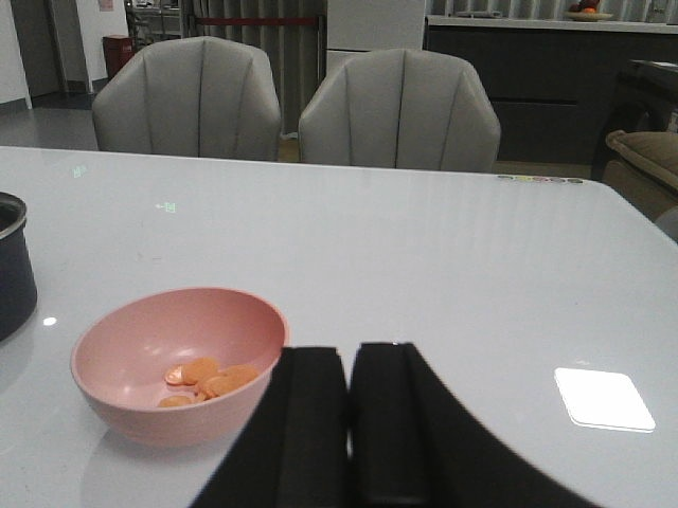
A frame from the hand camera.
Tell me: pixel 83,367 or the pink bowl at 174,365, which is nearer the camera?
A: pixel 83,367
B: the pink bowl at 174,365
A
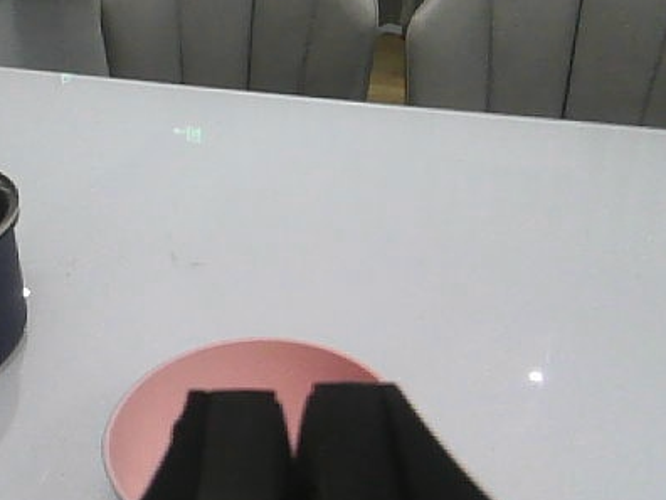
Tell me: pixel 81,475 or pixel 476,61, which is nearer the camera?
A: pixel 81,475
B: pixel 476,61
A
